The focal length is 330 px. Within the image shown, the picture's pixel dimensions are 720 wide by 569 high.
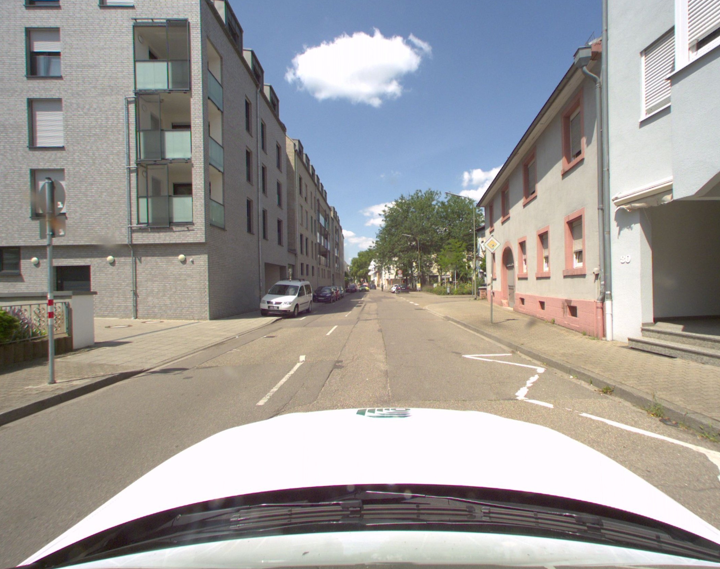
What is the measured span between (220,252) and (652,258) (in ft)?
51.2

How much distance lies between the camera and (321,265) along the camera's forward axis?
45.2m

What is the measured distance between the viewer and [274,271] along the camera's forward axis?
27.4 meters

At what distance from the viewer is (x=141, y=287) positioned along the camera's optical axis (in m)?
14.6

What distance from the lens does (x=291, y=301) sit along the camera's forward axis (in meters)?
16.3

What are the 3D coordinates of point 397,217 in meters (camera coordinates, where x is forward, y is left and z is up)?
(55.06, -6.38, 11.16)

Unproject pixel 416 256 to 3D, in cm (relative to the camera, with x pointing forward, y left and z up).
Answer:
(5226, -913, 449)

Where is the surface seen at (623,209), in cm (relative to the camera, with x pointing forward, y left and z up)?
(663, -556, 155)

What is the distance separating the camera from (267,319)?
1518cm

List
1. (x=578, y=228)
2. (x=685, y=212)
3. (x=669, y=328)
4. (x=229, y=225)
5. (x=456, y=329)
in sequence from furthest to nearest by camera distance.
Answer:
1. (x=229, y=225)
2. (x=456, y=329)
3. (x=578, y=228)
4. (x=685, y=212)
5. (x=669, y=328)

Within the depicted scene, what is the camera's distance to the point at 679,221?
7011 mm

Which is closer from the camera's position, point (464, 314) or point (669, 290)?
point (669, 290)

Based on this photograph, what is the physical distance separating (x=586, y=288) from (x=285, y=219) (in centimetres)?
2315

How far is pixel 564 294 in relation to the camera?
31.5 feet

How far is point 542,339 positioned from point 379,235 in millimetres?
53385

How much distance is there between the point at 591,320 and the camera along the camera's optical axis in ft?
25.6

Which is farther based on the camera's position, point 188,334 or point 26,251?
point 26,251

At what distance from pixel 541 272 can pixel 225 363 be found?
35.7 feet

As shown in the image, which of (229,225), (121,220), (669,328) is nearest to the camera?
(669,328)

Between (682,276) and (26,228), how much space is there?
22.5 m

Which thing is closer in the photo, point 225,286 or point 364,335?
point 364,335

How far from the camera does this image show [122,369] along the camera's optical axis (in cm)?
661

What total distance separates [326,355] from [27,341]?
6.52 metres
